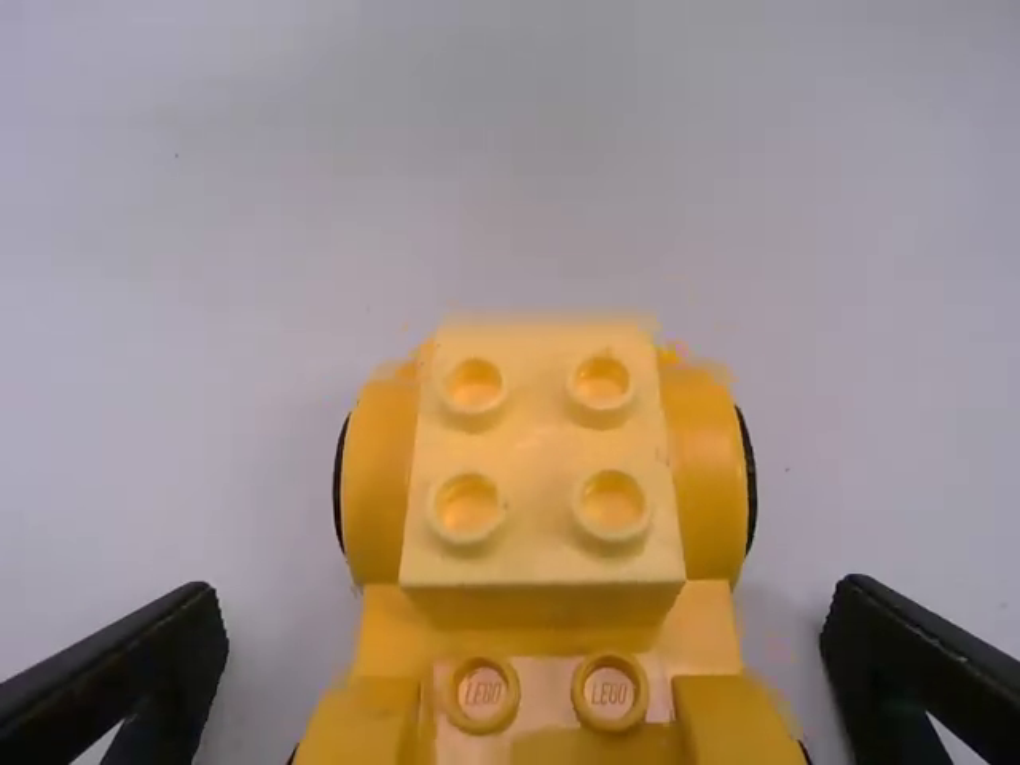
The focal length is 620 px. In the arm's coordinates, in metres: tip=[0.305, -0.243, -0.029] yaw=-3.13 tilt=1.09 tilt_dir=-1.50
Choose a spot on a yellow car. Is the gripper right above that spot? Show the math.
Yellow car: pixel (544, 620)
Going straight down, the gripper lands at: (526, 614)
Offset right in the picture ≈ 0.004 m
Offset up in the picture ≈ -0.006 m
Picture right, in the arm's axes = (cos(yaw), sin(yaw)) = (cos(-3.13), sin(-3.13)) = (-1.000, -0.012)
Picture up, in the arm's axes = (-sin(yaw), cos(yaw)) = (0.012, -1.000)
Move = offset right × picture right + offset up × picture up = 0.004 × (-1.000, -0.012) + (-0.006) × (0.012, -1.000) = (-0.004, 0.006) m
Target = tip + move = (0.305, -0.243) + (-0.004, 0.006) = (0.301, -0.237) m
Length of the move = √((-0.004)² + 0.006²) = 0.007 m
Lined up (within 0.02 m)? 0.007 < 0.02, so yes
